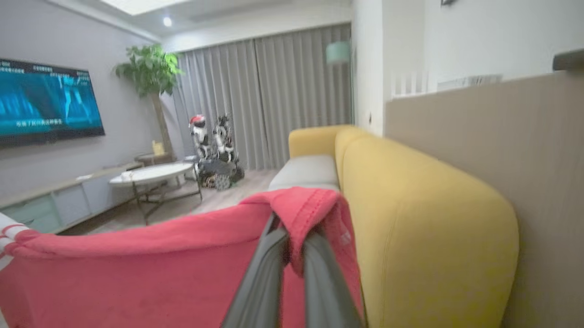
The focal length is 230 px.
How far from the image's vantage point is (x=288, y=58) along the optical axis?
3378 millimetres

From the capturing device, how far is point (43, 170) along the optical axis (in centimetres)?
196.4

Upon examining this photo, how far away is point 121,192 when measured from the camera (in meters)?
2.394

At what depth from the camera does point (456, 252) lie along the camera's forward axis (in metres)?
0.472

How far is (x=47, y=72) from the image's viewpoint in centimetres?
194.6

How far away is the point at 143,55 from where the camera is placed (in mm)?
2806

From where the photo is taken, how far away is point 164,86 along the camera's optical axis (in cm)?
304.0

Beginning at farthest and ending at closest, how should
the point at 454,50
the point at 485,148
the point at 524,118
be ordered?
the point at 454,50 > the point at 485,148 > the point at 524,118

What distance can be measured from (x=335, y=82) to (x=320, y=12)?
0.951 metres

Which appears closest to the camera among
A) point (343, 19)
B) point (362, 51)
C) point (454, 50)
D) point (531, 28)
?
point (531, 28)

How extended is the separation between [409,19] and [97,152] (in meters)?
3.232

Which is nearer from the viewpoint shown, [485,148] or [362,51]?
[485,148]

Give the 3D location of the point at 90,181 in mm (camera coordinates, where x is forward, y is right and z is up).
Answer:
(2075, -1920, 13)

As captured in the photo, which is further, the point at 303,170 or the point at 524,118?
the point at 303,170

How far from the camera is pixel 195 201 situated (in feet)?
8.568

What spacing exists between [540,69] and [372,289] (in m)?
0.837

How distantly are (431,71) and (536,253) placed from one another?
4.495ft

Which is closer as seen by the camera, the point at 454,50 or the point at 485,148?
the point at 485,148

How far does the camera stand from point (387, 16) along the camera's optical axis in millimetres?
1481

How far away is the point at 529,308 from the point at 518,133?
1.166 feet

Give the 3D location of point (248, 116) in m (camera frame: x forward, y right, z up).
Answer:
(3.708, -0.734, 1.097)

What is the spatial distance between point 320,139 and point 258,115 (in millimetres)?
1425

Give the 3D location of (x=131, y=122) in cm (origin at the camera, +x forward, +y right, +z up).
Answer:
(292.7, -213.1, 80.2)
